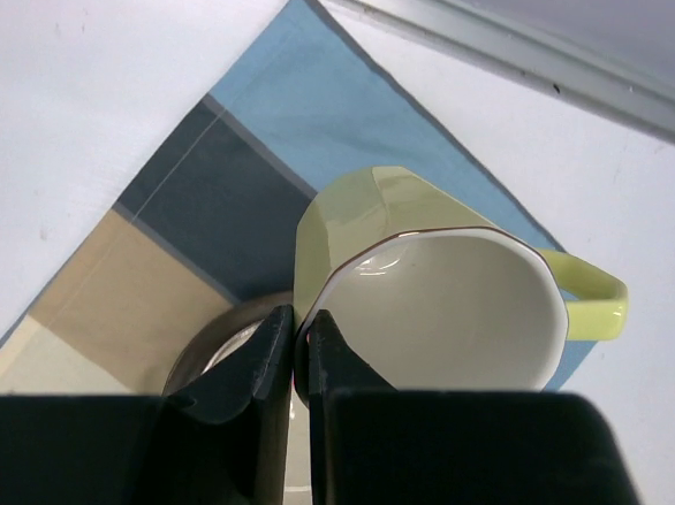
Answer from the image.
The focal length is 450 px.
1. What is the true 3D distance from the spot at (659, 46) to the spot at (408, 217)? (in mm) Tell me briefly.
About 358 millimeters.
2. Let me know whether the spot at (394, 338) is farther from the camera than 100 millimeters.
Yes
3. Which has the lower depth value, the spot at (101, 331) or the spot at (349, 333)? Tell me briefly.
The spot at (349, 333), I think.
